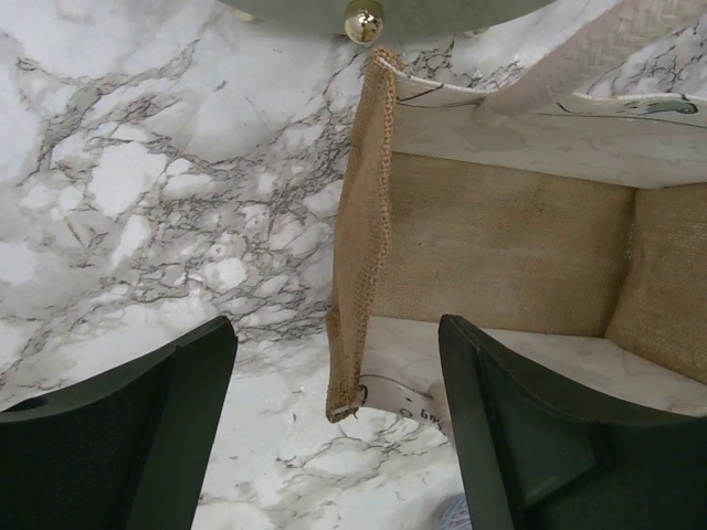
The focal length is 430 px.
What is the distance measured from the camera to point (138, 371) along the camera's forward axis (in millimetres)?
92

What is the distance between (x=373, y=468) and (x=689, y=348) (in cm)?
22.6

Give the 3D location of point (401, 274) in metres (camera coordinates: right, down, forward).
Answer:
(0.032, 0.003, 0.314)

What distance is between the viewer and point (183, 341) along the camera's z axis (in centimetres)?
11.4

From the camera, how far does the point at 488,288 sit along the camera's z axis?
31.9cm

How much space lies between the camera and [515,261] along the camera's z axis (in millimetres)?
318

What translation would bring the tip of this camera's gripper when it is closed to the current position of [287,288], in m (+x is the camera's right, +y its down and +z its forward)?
(-0.043, -0.006, 0.163)

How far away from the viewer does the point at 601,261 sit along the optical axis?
321 mm

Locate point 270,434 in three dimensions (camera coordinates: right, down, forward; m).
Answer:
(-0.066, 0.123, 0.324)

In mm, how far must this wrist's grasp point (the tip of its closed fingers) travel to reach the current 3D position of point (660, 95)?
146

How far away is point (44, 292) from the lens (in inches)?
11.96

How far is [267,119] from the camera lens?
0.981 feet

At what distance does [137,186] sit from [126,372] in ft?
0.804

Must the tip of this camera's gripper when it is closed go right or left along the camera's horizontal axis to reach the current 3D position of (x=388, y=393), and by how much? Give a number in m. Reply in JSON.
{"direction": "right", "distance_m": 0.020}

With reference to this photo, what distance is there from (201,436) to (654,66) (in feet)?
1.226

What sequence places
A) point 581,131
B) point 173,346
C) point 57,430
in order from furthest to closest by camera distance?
point 581,131 > point 173,346 > point 57,430

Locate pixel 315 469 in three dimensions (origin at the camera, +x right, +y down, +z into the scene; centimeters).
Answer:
(-3.2, 15.2, 32.9)

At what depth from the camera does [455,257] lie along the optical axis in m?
0.315

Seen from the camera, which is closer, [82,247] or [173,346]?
[173,346]

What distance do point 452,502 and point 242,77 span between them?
1.142 feet

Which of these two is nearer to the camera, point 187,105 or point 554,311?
point 187,105

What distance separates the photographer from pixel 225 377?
0.442 ft

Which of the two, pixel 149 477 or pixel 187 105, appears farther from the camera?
pixel 187 105

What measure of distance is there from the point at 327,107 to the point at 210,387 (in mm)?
231

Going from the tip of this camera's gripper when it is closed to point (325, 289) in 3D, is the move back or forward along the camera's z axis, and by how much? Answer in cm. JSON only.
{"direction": "forward", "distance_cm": 16.5}

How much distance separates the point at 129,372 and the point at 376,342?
0.167 m

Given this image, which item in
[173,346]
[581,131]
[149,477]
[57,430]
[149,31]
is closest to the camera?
[57,430]
